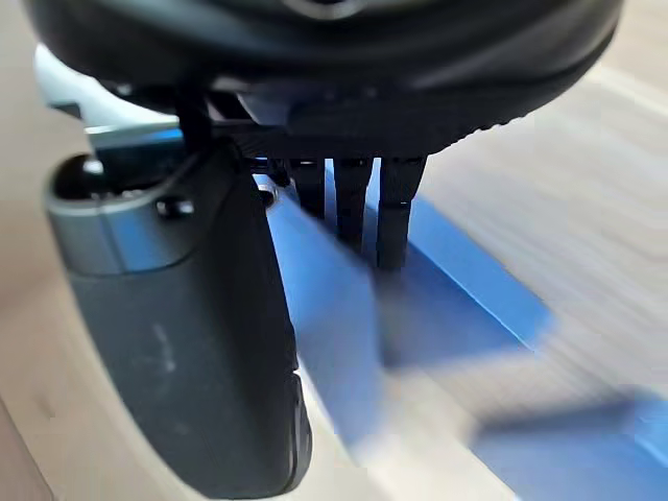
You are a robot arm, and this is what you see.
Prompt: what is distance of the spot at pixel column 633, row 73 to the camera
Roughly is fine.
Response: 12 cm

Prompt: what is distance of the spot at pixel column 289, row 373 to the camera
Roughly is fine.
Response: 8 cm

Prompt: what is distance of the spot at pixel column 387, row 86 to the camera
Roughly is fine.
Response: 5 cm

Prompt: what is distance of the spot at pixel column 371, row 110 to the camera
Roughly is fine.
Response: 5 cm

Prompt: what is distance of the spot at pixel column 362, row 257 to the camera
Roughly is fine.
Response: 14 cm

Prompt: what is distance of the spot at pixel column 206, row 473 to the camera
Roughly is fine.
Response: 7 cm

